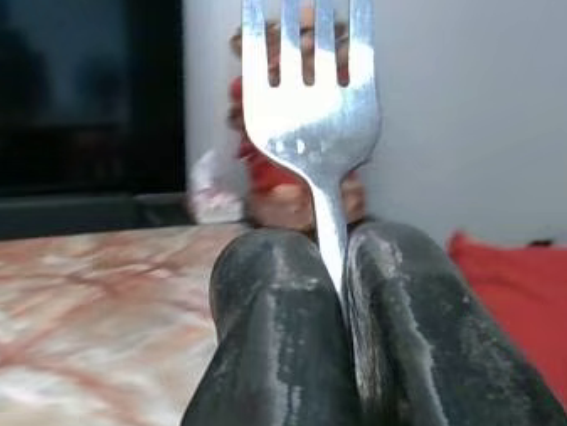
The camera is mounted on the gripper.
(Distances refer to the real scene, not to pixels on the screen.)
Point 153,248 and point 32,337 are 26 centimetres apart.
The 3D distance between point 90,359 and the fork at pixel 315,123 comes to 44 centimetres.
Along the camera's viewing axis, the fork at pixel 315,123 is 12 centimetres out.
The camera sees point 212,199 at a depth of 142 centimetres.
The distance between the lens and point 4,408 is 44 centimetres.
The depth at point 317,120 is 12 centimetres.
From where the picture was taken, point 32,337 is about 55 centimetres away.
